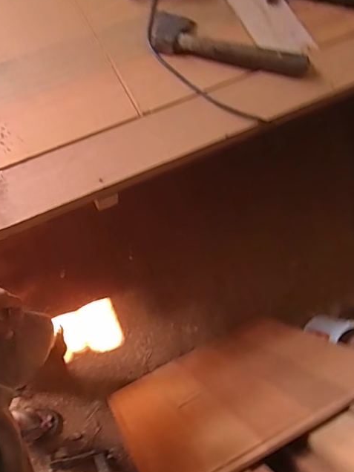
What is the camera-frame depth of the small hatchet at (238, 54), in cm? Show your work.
Edge pixels: (152, 29), (310, 68)
Real size across the view: about 32.9 cm
Size in pixels = sqrt((310 - 152)^2 + (68 - 29)^2) = 163 px
Focal length: about 420 px
Depth = focal length * real size / size in pixels = 420 * 32.9 / 163 = 84.8 cm
